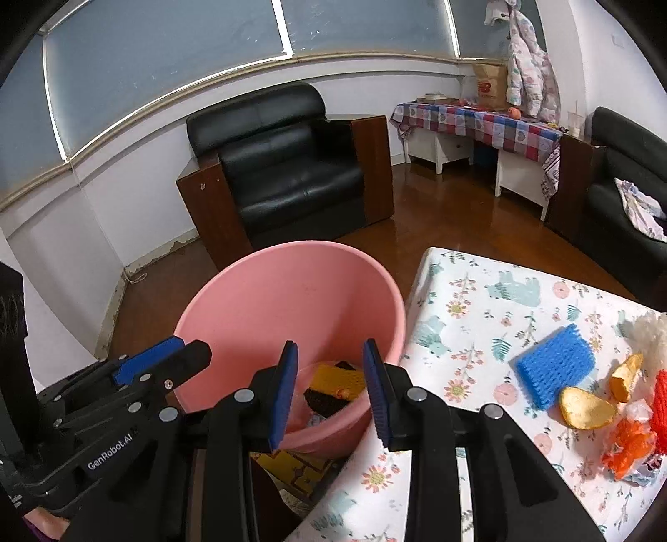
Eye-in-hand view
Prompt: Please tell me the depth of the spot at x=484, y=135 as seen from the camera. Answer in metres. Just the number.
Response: 1.13

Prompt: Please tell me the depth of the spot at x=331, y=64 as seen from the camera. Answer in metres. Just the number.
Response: 1.23

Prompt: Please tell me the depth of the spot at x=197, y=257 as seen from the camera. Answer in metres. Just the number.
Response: 1.41

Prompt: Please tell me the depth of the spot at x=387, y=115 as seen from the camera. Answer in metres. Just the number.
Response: 1.66

